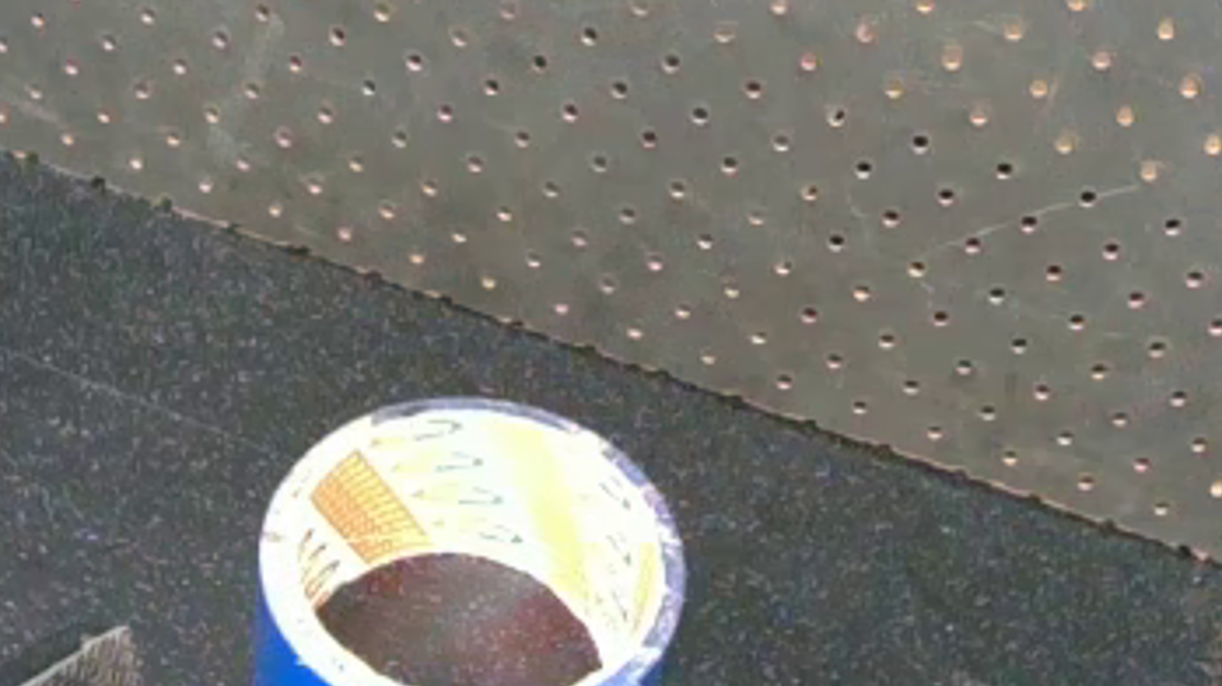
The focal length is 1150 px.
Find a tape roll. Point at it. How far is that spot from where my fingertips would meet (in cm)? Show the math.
Where the fingertips would meet: pixel (680, 640), depth ≈ 9.9 cm
Tape roll: pixel (467, 533), depth ≈ 29.6 cm
Forward = object depth − fingertip depth = 29.6 − 9.9 = 19.7 cm
Right of the fingertips ≈ -5.4 cm
Down from the fingertips ≈ 3.3 cm
Distance = √(forward² + right² + down²) = √(19.7² + (-5.4)² + 3.3²) = 20.7 cm
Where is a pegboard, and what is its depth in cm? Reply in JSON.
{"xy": [1129, 99], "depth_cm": 31.9}
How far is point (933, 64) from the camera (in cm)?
32.5
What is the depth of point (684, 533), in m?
0.328
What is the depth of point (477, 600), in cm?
29.1
